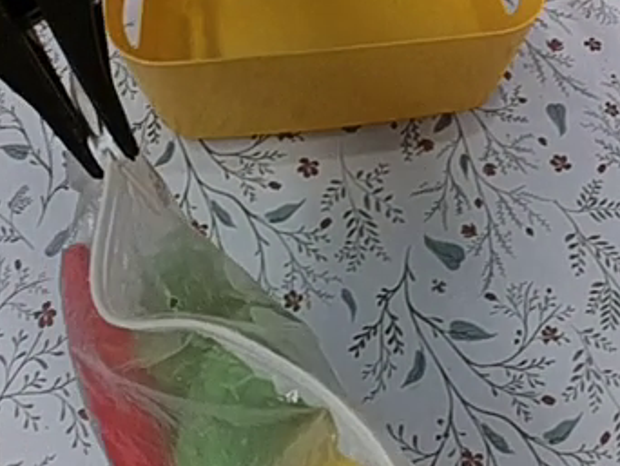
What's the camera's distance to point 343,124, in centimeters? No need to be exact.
46 centimeters
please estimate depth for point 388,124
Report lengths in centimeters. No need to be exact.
48 centimeters
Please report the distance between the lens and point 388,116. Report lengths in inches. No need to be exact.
18 inches
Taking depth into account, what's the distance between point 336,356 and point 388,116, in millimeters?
183 millimeters
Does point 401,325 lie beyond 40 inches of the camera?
No
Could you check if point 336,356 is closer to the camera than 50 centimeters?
Yes
